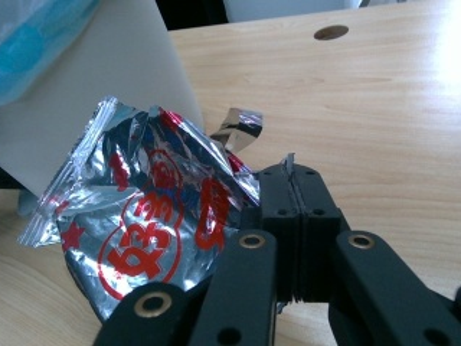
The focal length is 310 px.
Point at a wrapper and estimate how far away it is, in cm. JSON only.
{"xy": [149, 192], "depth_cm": 12.6}
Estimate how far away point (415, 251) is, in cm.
19.3
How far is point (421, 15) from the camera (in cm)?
41.7
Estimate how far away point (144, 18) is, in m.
0.240
